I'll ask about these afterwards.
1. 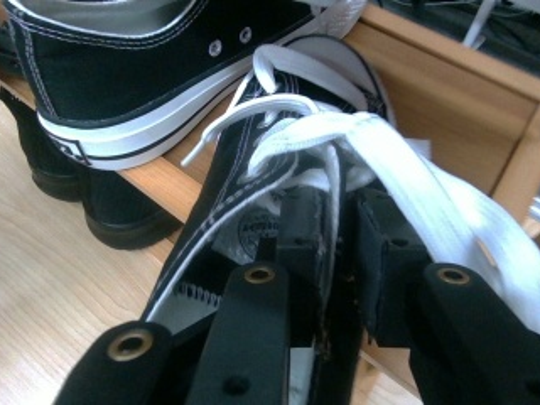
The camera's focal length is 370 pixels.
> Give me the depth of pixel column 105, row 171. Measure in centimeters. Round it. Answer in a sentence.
The depth of pixel column 105, row 171 is 30 cm.
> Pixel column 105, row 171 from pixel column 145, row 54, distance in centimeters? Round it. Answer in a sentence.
distance from pixel column 105, row 171 to pixel column 145, row 54 is roughly 16 cm
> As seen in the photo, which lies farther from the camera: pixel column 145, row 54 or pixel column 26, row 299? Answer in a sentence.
Comparing pixel column 26, row 299 and pixel column 145, row 54, the more distant object is pixel column 26, row 299.
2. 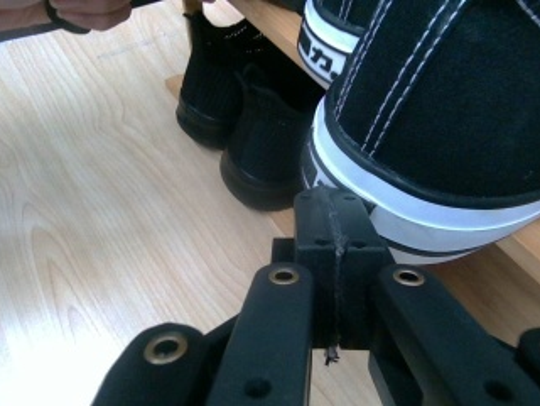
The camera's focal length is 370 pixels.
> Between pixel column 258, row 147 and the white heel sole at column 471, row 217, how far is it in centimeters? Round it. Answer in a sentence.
Going straight from the white heel sole at column 471, row 217 to pixel column 258, row 147 covers 20 cm.
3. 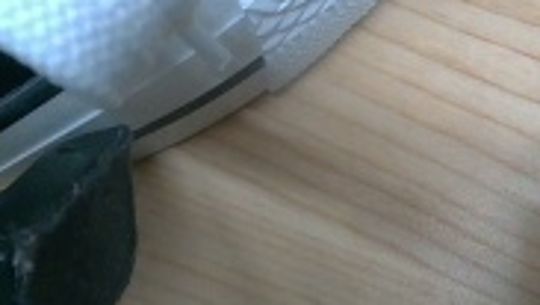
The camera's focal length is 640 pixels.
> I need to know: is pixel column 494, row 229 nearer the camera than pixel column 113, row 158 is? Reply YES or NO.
NO
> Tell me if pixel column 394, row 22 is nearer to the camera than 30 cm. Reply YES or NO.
YES
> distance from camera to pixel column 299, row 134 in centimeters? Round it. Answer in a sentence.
The range from the camera to pixel column 299, row 134 is 11 cm.
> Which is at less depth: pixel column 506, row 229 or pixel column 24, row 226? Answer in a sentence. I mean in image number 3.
Of the two, pixel column 506, row 229 and pixel column 24, row 226, the one nearest the camera is pixel column 24, row 226.
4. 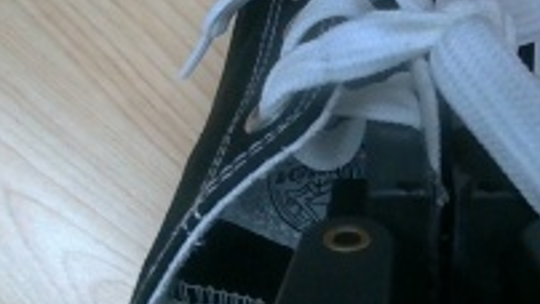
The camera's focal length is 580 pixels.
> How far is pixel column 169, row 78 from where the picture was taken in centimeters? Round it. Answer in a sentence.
Pixel column 169, row 78 appears at a camera distance of 22 cm.
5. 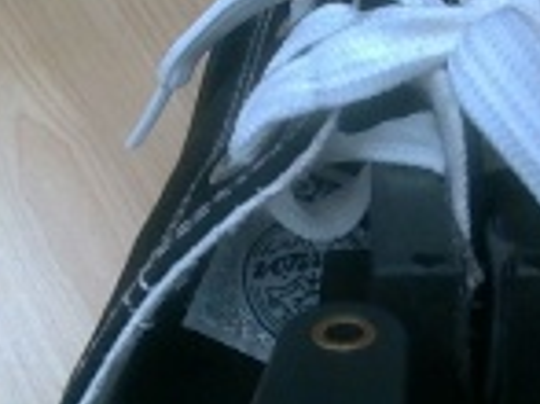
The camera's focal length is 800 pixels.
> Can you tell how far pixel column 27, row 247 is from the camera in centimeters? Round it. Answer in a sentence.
In this image, the depth of pixel column 27, row 247 is roughly 30 cm.
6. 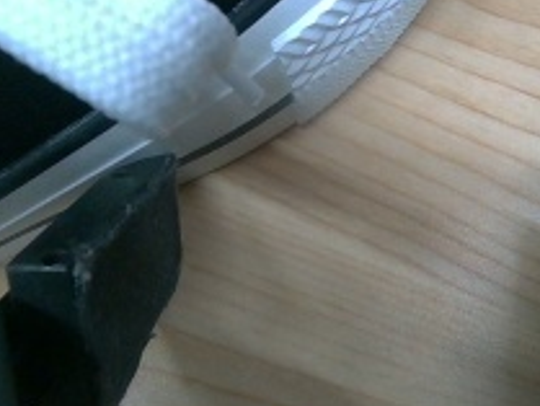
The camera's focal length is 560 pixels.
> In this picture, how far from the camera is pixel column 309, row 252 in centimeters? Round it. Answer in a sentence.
Along the camera's viewing axis, pixel column 309, row 252 is 11 cm out.
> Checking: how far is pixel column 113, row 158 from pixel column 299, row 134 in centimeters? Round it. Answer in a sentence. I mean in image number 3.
A straight line from pixel column 113, row 158 to pixel column 299, row 134 would be 4 cm long.
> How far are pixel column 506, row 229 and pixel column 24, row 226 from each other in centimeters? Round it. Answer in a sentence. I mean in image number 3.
The Euclidean distance from pixel column 506, row 229 to pixel column 24, row 226 measures 8 cm.
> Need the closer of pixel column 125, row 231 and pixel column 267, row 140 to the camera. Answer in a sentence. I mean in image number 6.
Checking pixel column 125, row 231 against pixel column 267, row 140, the one with less depth is pixel column 125, row 231.
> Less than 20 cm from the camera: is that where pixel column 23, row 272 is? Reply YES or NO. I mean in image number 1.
NO
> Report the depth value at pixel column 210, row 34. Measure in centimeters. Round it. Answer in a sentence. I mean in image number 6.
The scene depth at pixel column 210, row 34 is 6 cm.
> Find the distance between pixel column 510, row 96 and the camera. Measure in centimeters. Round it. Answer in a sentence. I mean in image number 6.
The scene depth at pixel column 510, row 96 is 12 cm.
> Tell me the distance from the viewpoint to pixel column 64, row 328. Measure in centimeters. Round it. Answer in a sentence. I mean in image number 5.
The distance between the lens and pixel column 64, row 328 is 29 cm.
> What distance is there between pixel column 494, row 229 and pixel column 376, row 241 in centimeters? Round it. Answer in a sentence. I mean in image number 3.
The actual distance between pixel column 494, row 229 and pixel column 376, row 241 is close to 2 cm.
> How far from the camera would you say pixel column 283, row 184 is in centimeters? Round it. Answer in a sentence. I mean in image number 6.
Relative to the camera, pixel column 283, row 184 sits at a depth of 11 cm.
